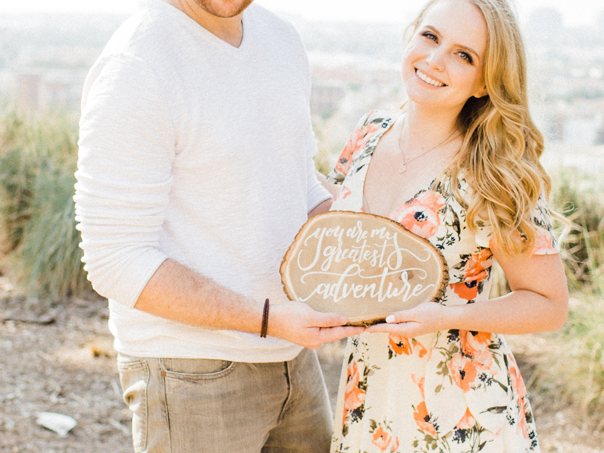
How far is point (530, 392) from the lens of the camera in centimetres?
481

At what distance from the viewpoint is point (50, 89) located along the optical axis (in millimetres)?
8435

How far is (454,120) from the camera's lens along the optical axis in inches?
82.9

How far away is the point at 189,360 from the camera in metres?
1.86

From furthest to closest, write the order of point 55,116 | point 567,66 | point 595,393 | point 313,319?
point 567,66, point 55,116, point 595,393, point 313,319

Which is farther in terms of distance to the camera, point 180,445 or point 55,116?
point 55,116

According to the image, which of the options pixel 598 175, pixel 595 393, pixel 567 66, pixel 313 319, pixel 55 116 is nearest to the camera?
pixel 313 319

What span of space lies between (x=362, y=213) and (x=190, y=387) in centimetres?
47

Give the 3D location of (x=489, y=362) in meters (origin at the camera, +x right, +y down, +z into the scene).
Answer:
(0.40, 0.29, 2.00)

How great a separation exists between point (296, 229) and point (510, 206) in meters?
0.44

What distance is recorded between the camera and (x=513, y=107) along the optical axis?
1991mm

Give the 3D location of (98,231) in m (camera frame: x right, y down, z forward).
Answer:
(-0.37, 0.01, 1.78)

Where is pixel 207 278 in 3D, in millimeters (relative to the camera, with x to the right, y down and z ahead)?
(-178, 98, 1805)

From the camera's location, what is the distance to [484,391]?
1972mm

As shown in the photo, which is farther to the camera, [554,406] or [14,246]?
[14,246]

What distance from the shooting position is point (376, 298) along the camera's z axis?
1.85 metres

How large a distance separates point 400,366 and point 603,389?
2.79 meters

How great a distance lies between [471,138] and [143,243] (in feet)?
2.40

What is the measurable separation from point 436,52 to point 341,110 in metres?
6.10

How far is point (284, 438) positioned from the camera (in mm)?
2090

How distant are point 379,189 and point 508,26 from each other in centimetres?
43

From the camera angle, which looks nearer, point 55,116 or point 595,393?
point 595,393

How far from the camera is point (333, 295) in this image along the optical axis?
1.84 meters
